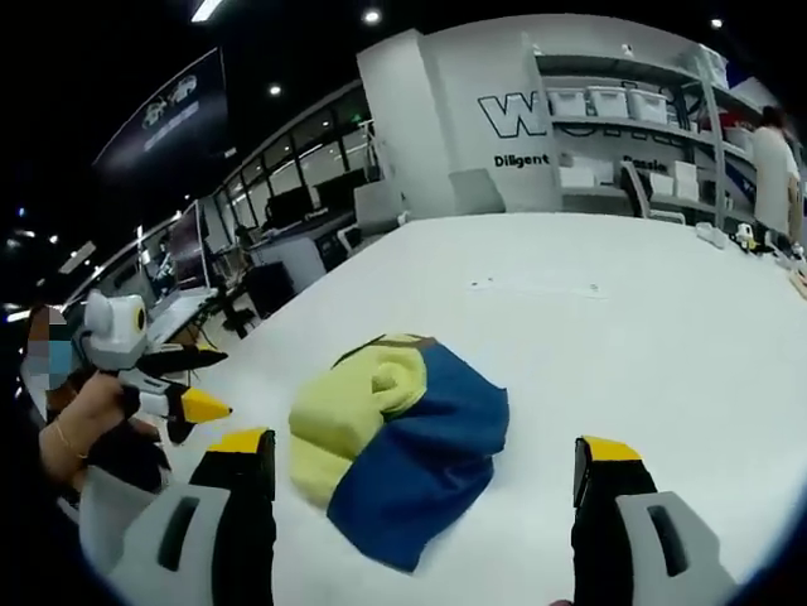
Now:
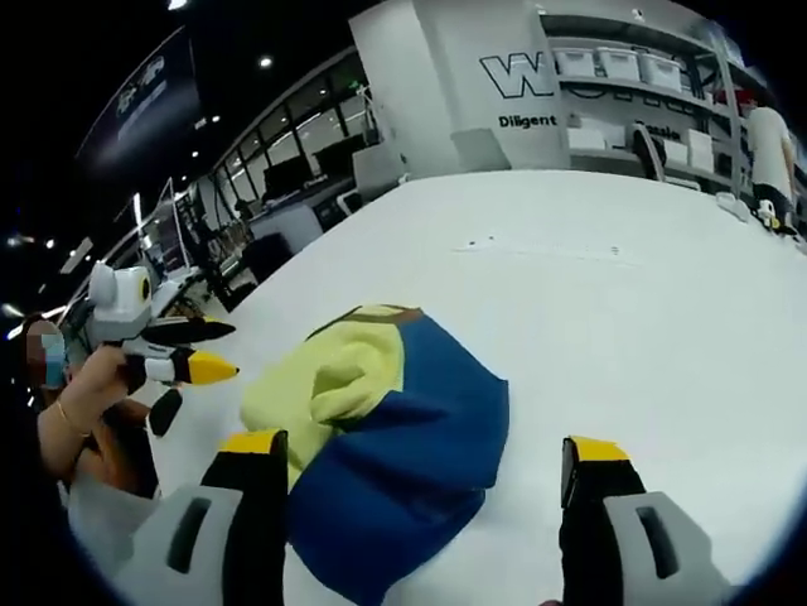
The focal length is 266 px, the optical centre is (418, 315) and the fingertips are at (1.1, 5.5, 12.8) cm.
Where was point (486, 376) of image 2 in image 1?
[488, 386]
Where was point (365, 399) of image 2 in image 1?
[407, 397]
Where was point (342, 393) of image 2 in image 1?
[390, 393]
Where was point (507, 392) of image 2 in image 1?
[506, 396]
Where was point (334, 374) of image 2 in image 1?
[380, 381]
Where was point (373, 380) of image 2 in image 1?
[406, 388]
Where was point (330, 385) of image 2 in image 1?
[380, 388]
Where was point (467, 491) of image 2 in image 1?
[482, 460]
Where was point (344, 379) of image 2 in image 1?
[385, 386]
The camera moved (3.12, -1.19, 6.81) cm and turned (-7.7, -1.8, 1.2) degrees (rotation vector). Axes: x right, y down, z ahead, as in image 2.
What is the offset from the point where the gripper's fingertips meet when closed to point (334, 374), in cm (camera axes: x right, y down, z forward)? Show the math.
Match in image 1: (380, 381)
Lens distortion: small
Without the rotation = (380, 381) rotated by (7.7, 1.8, -1.2) degrees = (390, 345)
Shift in x = 390 - 334 = 56 px
Pixels from centre = 390 - 418 = -28 px
Depth = (focal length * move right - pixels from centre * move ahead) / shift = (266 * 3.12 - (-28) * 6.81) / 56 = (829.92 - (-190.68)) / 56 = 1020.6 / 56 = 18.2 cm
Right of the camera ≈ -6.0 cm
Down from the camera ≈ 4.2 cm
Offset = (right, down, depth) - fingertips = (-6.0, 4.2, 18.2) - (1.1, 5.5, 12.8) = (-7.1, -1.3, 5.4) cm
Between the fingers? no
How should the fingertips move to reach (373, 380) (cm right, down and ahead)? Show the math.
Match in image 1: (406, 388)
Lens distortion: small
Without the rotation = (406, 388) rotated by (7.7, 1.8, -1.2) degrees = (416, 351)
Shift in x = 416 - 373 = 43 px
Pixels from centre = 416 - 418 = -2 px
Depth = (focal length * move right - pixels from centre * move ahead) / shift = (266 * 3.12 - (-2) * 6.81) / 43 = (829.92 - (-13.62)) / 43 = 843.54 / 43 = 19.6 cm
Right of the camera = (x - centre x) * depth / focal length = (373 - 418) * 19.6 / 266 = -3.3 cm
Down from the camera = (y - centre y) * depth / focal length = (380 - 315) * 19.6 / 266 = 4.8 cm
Offset = (right, down, depth) - fingertips = (-3.3, 4.8, 19.6) - (1.1, 5.5, 12.8) = (-4.4, -0.7, 6.8) cm
Between the fingers? no
